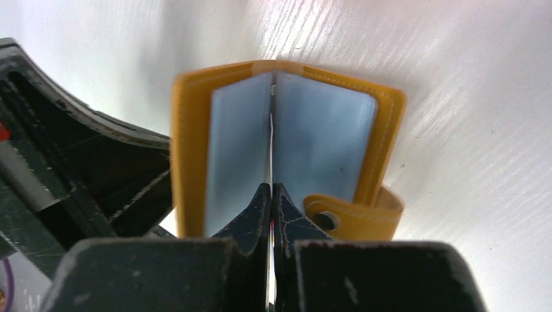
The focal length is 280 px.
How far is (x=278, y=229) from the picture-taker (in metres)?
0.084

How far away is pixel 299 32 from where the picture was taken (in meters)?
0.147

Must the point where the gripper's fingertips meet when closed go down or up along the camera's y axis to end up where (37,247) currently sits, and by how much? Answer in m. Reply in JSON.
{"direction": "down", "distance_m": 0.017}

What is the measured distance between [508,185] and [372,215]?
69 millimetres

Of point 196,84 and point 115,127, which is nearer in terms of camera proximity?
point 196,84

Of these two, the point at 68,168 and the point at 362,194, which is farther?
the point at 362,194

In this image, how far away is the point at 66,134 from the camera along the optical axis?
0.113 meters

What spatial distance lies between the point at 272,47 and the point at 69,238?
0.134 meters

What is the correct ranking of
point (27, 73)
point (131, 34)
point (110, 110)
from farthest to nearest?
1. point (110, 110)
2. point (131, 34)
3. point (27, 73)

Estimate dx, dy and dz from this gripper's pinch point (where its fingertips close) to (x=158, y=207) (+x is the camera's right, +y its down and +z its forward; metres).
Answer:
(-0.065, 0.012, 0.011)

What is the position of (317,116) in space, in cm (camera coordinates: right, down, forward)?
(2.2, -2.1, 14.3)

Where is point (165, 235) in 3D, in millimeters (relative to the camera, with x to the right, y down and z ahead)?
(-101, 72, 257)

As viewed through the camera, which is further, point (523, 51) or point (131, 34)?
point (131, 34)

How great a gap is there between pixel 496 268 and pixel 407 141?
0.089 m

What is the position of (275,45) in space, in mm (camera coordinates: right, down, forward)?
(0, -61, 154)

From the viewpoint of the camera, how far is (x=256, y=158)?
0.143 m

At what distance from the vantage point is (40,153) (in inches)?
3.86

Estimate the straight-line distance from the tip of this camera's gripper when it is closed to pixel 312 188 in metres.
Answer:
0.023

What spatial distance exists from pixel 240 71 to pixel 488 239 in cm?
15.7

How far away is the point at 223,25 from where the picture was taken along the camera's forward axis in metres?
0.161

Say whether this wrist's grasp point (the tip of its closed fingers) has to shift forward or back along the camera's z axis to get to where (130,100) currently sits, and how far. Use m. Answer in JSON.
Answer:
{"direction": "forward", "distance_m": 0.059}

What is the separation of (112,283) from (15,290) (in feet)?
1.923

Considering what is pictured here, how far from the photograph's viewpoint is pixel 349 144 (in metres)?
0.140

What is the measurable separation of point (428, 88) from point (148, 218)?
6.30 inches

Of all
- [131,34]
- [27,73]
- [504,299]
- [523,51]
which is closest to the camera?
[27,73]

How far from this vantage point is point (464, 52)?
12.5cm

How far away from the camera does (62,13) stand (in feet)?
0.661
